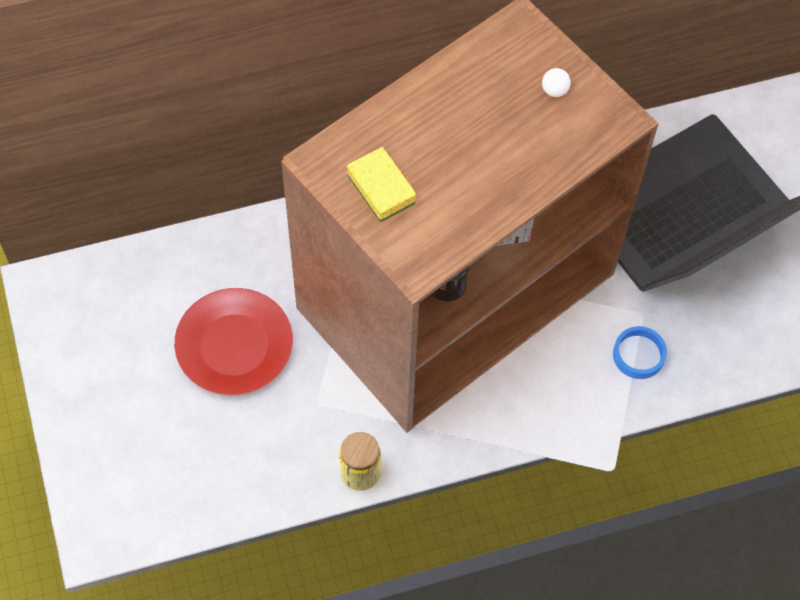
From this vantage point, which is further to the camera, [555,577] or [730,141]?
[730,141]

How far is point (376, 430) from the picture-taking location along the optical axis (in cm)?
268.4

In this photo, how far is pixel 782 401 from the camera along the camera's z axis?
3715 millimetres

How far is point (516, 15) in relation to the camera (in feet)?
8.094

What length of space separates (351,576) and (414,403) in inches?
36.88

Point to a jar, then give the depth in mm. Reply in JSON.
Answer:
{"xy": [360, 461], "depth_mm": 2543}

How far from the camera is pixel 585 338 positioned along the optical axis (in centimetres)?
276.5

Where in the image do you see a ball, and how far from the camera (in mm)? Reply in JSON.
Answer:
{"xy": [556, 82], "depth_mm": 2364}

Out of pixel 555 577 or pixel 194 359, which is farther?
pixel 194 359

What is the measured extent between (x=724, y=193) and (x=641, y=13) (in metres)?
0.379

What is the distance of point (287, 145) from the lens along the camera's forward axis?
118.41 inches

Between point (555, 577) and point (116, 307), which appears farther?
point (116, 307)

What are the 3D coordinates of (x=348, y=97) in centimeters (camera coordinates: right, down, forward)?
(-9.6, -37.8, 292.3)

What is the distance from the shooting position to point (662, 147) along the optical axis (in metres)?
2.933

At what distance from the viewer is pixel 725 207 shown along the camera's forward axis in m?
2.876

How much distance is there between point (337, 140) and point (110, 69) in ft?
1.666

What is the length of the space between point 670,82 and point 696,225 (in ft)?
1.548

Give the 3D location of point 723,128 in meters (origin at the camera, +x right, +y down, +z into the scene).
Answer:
(0.610, -0.323, 2.954)

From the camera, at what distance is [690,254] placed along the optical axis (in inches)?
111.50
